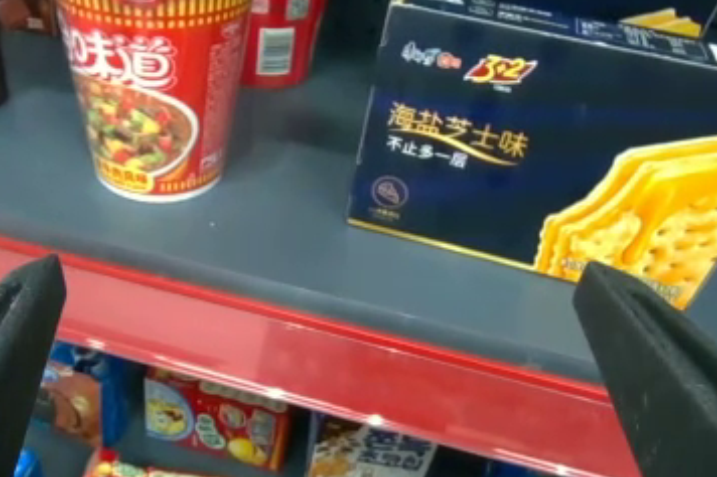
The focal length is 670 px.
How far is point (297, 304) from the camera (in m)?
0.285
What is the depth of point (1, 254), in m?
0.303
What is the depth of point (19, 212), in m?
0.307
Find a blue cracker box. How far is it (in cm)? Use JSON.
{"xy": [579, 139], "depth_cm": 26.4}
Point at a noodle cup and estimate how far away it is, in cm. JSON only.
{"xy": [154, 1], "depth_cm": 25.1}
